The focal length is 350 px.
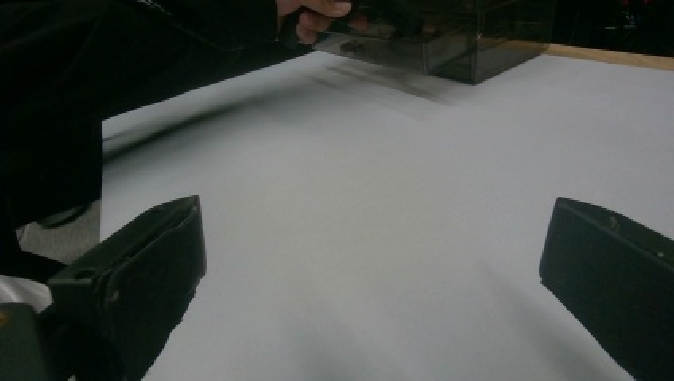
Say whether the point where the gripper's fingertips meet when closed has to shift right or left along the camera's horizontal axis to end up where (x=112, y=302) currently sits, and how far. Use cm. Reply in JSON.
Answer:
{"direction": "left", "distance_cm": 4.7}

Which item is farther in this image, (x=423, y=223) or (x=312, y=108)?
(x=312, y=108)

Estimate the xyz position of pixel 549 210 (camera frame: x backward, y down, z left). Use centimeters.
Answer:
(-20.8, 1.2, -12.9)

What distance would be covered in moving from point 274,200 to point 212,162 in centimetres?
10.5

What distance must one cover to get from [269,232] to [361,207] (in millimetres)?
66

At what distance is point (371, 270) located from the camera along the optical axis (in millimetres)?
195

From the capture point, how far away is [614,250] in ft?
0.234

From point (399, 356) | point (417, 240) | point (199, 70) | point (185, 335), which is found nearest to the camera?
point (399, 356)

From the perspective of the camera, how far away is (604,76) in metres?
0.335

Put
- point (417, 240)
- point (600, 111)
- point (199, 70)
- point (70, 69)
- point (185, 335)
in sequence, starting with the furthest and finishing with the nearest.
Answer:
point (199, 70) > point (70, 69) > point (600, 111) > point (417, 240) > point (185, 335)

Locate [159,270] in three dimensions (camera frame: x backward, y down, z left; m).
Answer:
(-0.070, 0.016, 0.036)

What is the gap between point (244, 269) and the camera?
21.3 cm

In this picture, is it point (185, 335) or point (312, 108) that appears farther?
point (312, 108)

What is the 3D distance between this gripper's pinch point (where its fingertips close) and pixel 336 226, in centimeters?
11.9

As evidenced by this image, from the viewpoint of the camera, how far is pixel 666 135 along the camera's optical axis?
24.5cm

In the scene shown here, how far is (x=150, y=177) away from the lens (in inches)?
13.12

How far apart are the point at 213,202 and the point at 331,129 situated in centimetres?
13.7

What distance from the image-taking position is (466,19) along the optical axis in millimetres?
345

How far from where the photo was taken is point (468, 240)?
0.200 metres

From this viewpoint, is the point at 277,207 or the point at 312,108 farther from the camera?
the point at 312,108

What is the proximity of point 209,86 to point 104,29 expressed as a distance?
0.761 ft

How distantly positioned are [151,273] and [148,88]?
366 millimetres

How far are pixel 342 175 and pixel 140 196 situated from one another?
0.603ft

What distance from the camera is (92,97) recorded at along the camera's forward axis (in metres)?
0.345

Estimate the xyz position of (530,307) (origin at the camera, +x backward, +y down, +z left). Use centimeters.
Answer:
(-16.0, 5.5, -9.1)

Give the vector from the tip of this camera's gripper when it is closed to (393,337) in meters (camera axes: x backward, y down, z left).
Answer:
(-0.048, 0.062, -0.018)

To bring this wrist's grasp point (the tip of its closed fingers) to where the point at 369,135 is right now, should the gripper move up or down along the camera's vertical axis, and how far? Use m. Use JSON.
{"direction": "up", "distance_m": 0.057}
